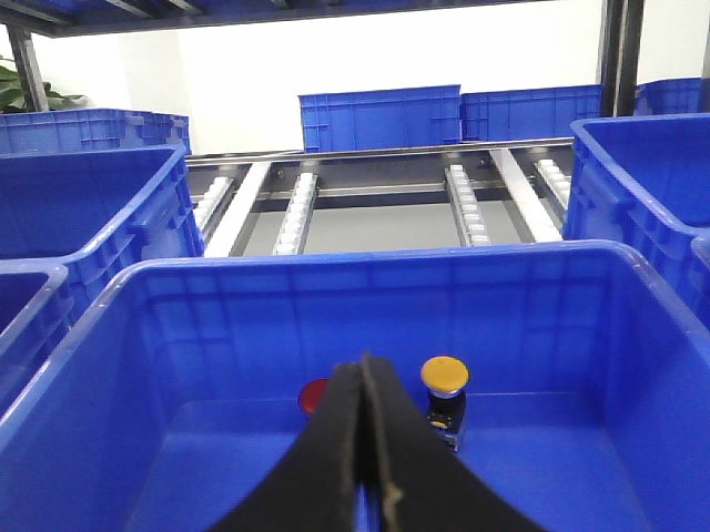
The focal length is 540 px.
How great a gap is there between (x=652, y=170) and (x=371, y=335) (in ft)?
1.58

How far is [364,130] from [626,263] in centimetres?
106.6

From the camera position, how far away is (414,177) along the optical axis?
1.09 m

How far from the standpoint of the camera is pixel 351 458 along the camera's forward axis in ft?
0.26

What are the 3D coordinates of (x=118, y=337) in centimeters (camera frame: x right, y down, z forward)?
(-19.1, 6.6, 43.5)

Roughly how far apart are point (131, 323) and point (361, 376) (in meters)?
0.40

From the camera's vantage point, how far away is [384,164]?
108.5cm

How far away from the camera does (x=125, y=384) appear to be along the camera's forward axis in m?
0.44

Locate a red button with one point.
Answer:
(313, 395)

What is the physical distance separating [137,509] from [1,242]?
0.58m

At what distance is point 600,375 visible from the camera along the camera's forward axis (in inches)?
18.88

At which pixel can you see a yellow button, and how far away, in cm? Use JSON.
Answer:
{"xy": [444, 376], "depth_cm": 44.0}

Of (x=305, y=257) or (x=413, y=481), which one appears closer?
(x=413, y=481)

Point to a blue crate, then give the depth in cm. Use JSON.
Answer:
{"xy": [366, 267], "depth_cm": 45.4}

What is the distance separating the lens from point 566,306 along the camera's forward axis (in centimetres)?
46.6

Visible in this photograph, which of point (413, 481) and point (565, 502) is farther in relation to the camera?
point (565, 502)

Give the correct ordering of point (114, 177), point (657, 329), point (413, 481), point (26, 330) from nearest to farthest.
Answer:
point (413, 481) → point (657, 329) → point (26, 330) → point (114, 177)

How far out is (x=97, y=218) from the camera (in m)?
0.81

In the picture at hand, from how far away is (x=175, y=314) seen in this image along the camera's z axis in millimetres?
489

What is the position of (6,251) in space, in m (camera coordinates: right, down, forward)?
(-0.542, -0.005, 0.842)
